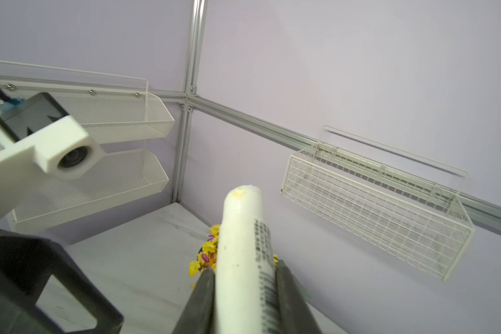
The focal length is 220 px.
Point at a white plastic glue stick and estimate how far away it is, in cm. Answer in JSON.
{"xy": [246, 315], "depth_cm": 6.8}
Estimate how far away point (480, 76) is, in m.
0.368
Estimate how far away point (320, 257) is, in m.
0.588
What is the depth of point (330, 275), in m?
0.578
